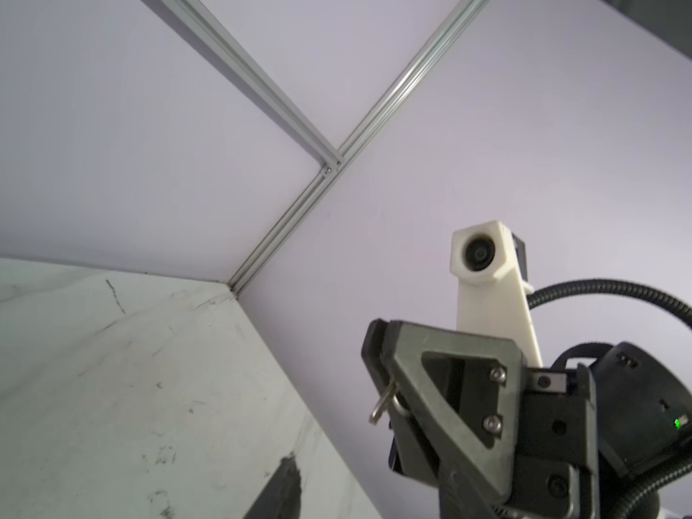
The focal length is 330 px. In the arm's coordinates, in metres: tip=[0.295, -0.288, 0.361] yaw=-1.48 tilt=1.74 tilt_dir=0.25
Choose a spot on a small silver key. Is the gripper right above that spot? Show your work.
Small silver key: at (382, 407)
Spot straight below the gripper: below the image
Gap right in the image ≈ 0.006 m
Gap up in the image ≈ 0.040 m
Image right, in the arm's axes = (cos(yaw), sin(yaw)) = (cos(-1.48), sin(-1.48)) = (0.091, -0.996)
Image up, in the arm's axes = (-sin(yaw), cos(yaw)) = (0.996, 0.091)
Move = gap right × image right + gap up × image up = 0.006 × (0.091, -0.996) + 0.040 × (0.996, 0.091) = (0.040, -0.002) m
Target = tip + move = (0.295, -0.288) + (0.040, -0.002) = (0.335, -0.290) m
Length of the move = √(0.040² + (-0.002)²) = 0.040 m
Lined up (within 0.02 m)? 0.040 ≥ 0.02, so no
